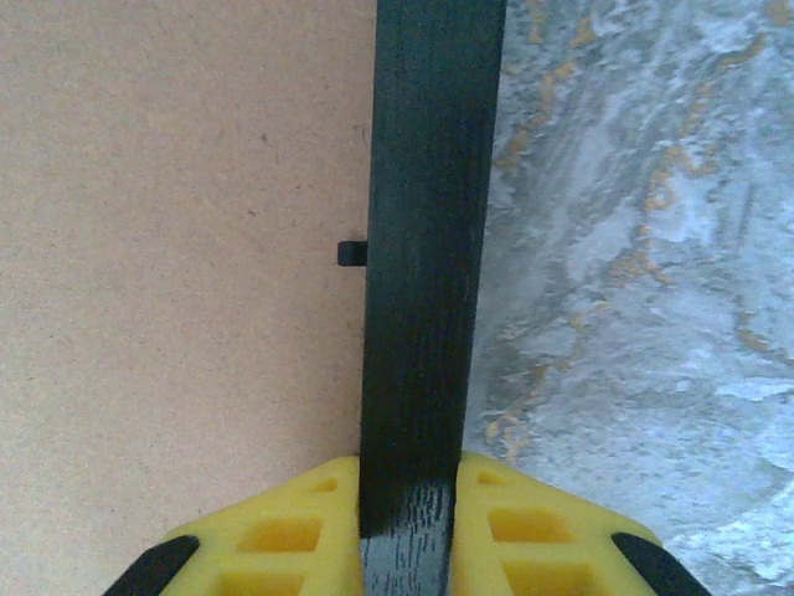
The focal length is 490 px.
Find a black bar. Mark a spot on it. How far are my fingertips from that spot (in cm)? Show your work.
Where the fingertips would meet: pixel (404, 482), depth ≈ 9.3 cm
Black bar: pixel (437, 46), depth ≈ 7.2 cm
Ahead = object depth − fingertip depth = 7.2 − 9.3 = -2.1 cm
Right of the fingertips ≈ 0.5 cm
Down from the fingertips ≈ -7.3 cm
Total distance = √(ahead² + right² + down²) = √((-2.1)² + 0.5² + (-7.3)²) = 7.6 cm
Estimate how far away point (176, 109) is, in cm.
10.1
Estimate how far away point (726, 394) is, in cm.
10.1
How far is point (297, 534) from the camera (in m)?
0.07
